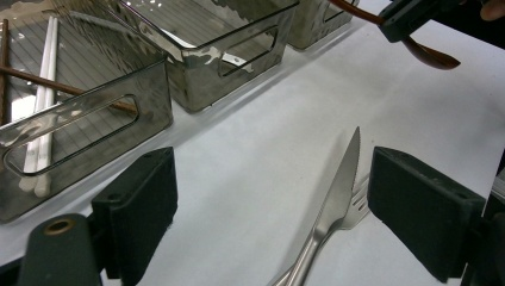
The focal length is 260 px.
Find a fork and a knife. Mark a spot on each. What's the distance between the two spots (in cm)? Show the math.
Fork: pixel (359, 210), depth ~ 22.5 cm
Knife: pixel (331, 212), depth ~ 20.6 cm
Offset across the image ~ 3.0 cm
Depth offset = 22.5 - 20.6 = 1.9 cm
Distance = sqrt(offset across the image**2 + depth offset**2) = sqrt(3.0**2 + 1.9**2) = 3.6 cm
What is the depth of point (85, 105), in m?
0.16
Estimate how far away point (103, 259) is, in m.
0.07
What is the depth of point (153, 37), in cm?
22.1
